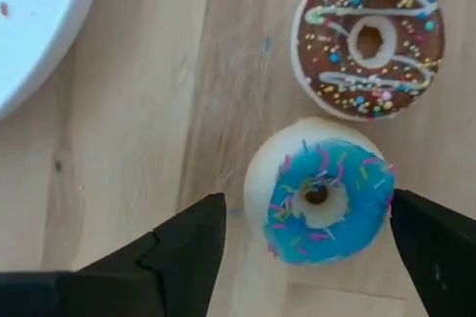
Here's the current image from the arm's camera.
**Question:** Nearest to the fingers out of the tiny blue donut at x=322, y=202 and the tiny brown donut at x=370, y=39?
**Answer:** The tiny blue donut.

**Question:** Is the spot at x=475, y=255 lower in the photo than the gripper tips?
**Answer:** Yes.

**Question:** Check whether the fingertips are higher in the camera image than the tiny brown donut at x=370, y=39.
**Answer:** No.

